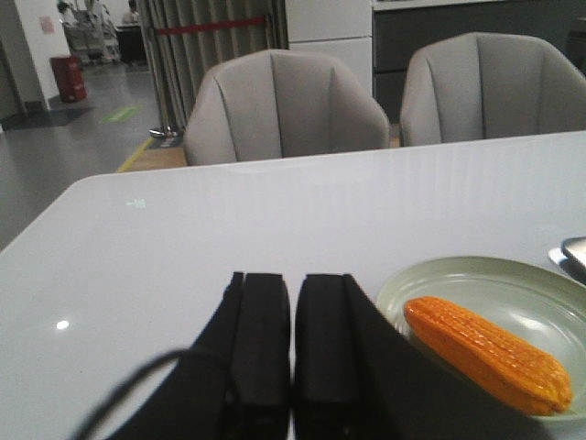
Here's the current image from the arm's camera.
**distance camera the surface at (534, 131)
[inches] Round it.**
44in from the camera.

**What's the camera depth reading for the surface at (258, 291) (inches)? Round it.**
Estimated at 4in.

**From where this photo was taken, how far away is the surface at (514, 184) (inches)? Round it.**
Maybe 27in.

